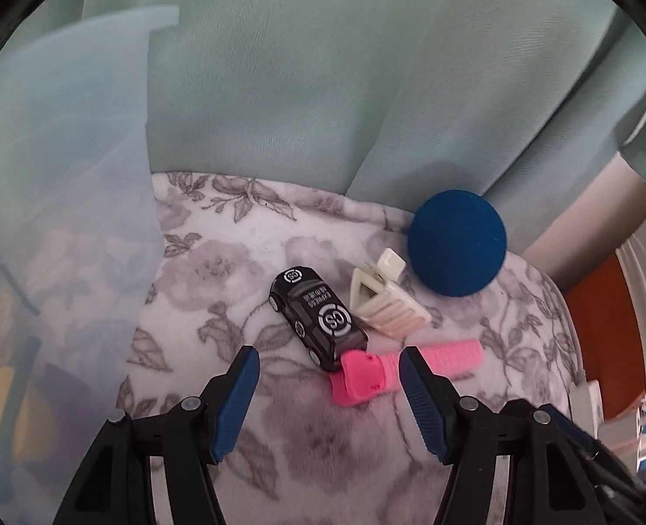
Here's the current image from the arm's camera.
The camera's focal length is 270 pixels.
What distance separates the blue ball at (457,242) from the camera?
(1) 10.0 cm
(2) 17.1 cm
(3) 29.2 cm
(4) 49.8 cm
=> 2
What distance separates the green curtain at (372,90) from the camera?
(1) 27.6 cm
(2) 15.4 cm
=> 2
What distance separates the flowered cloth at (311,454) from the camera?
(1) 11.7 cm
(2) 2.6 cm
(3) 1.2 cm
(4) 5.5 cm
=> 1
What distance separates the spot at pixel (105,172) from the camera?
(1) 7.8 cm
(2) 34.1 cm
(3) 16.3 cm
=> 1
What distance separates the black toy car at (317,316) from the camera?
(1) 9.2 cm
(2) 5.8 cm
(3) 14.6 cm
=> 3
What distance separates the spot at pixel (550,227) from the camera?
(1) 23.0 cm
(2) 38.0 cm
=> 1
